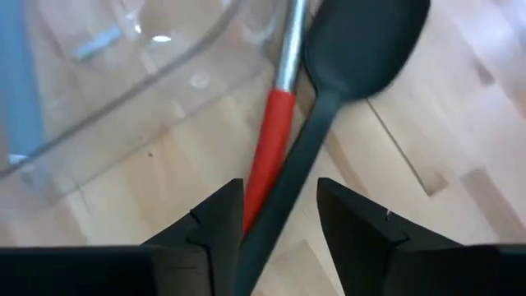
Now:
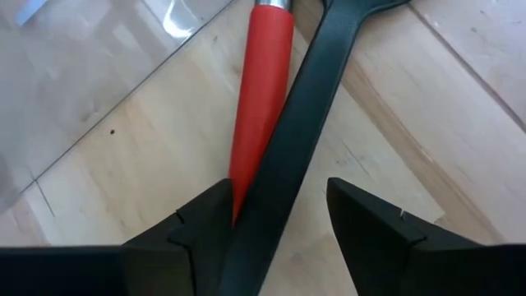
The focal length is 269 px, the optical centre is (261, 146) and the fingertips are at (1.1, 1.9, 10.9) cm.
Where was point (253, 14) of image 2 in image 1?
[271, 95]
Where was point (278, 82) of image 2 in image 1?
[282, 140]
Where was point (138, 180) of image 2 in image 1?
[168, 194]
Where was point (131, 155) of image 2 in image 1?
[165, 175]
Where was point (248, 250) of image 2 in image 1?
[256, 249]
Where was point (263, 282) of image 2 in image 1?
[257, 281]
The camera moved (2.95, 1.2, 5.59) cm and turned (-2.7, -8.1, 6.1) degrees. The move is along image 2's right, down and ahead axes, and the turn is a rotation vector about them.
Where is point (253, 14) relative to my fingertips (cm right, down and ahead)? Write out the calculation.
In image 1: (271, 95)
Lens distortion: small
Without the rotation = (271, 95) rotated by (2.7, 8.1, -6.1) degrees = (303, 78)
Disparity in y = 78 - 14 = 64 px
Pixels from centre = 78 - 146 = -68 px
Depth = (focal length * move down - pixels from centre * move ahead) / disparity = (269 * 1.2 - (-68) * 5.59) / 64 = (322.8 - (-380.12)) / 64 = 702.92 / 64 = 11.0 cm
Right of the camera = (x - centre x) * depth / focal length = (253 - 261) * 11.0 / 269 = -0.3 cm
Down from the camera = (y - centre y) * depth / focal length = (14 - 146) * 11.0 / 269 = -5.4 cm
Offset = (right, down, depth) - fingertips = (-0.3, -5.4, 11.0) - (1.1, 1.9, 10.9) = (-1.4, -7.3, 0.1) cm
Would closing now pinch that exact spot? no
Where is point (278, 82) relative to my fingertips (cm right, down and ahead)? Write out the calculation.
In image 1: (282, 140)
Lens distortion: small
Without the rotation = (282, 140) rotated by (2.7, 8.1, -6.1) degrees = (320, 123)
Disparity in x = 320 - 278 = 42 px
Pixels from centre = 320 - 261 = 59 px
Depth = (focal length * move right - pixels from centre * move ahead) / disparity = (269 * 2.95 - 59 * 5.59) / 42 = (793.55 - 329.81) / 42 = 463.74 / 42 = 11.0 cm
Right of the camera = (x - centre x) * depth / focal length = (278 - 261) * 11.0 / 269 = 0.7 cm
Down from the camera = (y - centre y) * depth / focal length = (82 - 146) * 11.0 / 269 = -2.6 cm
Offset = (right, down, depth) - fingertips = (0.7, -2.6, 11.0) - (1.1, 1.9, 10.9) = (-0.4, -4.5, 0.1) cm
Would closing now pinch that exact spot? no
